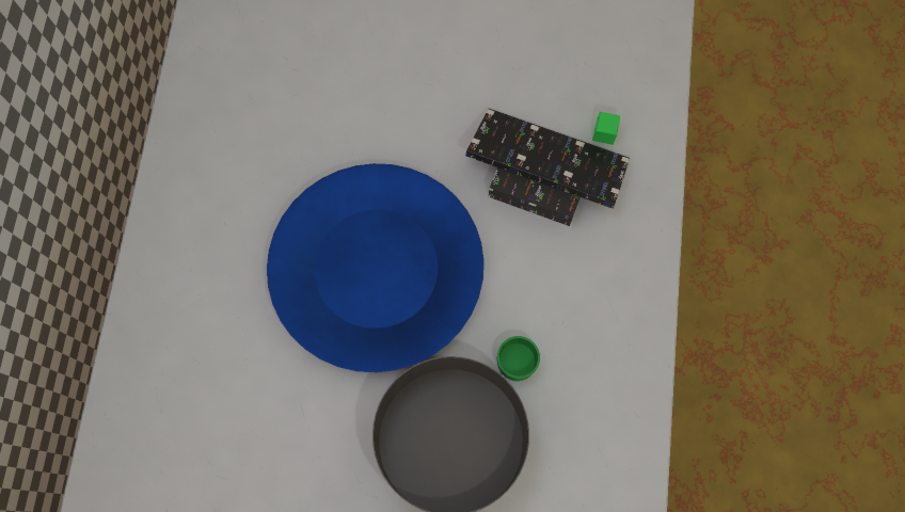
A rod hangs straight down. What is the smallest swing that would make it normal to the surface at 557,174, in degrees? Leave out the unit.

25

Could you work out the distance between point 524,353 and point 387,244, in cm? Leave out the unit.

19

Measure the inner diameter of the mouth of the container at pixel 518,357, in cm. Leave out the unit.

4

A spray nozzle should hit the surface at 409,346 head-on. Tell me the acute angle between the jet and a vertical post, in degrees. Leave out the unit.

12

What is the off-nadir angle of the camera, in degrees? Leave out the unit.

16

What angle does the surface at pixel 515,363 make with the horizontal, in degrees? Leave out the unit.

0

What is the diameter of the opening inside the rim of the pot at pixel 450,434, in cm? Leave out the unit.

15

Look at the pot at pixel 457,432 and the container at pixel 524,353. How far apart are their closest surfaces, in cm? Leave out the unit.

1

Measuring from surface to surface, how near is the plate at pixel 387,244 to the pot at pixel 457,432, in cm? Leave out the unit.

1

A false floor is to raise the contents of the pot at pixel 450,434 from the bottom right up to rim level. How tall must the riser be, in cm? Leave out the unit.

7

